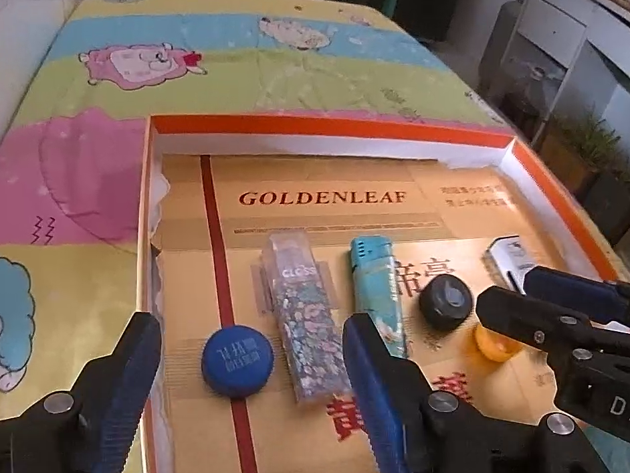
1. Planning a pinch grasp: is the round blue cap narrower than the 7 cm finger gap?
Yep.
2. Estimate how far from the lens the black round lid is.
19.1 cm from the camera.
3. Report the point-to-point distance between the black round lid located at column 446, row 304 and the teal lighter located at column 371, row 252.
Best guess: 4.8 cm.
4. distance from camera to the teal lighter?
Somewhere near 20.7 cm.
